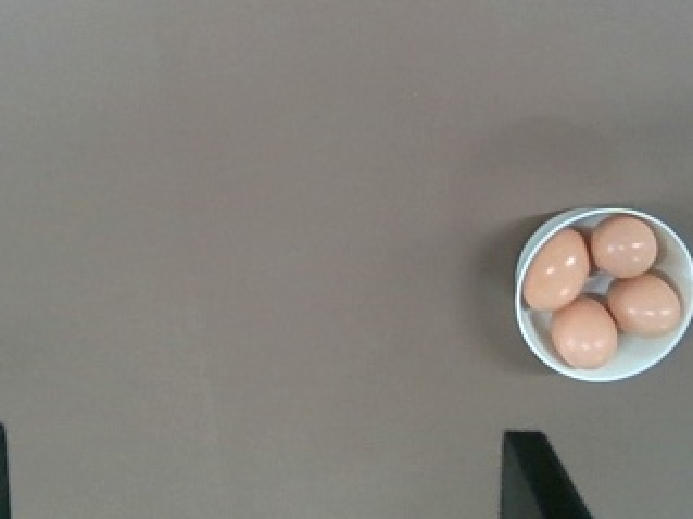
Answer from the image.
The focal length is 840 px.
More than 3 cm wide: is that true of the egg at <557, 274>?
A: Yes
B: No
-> A
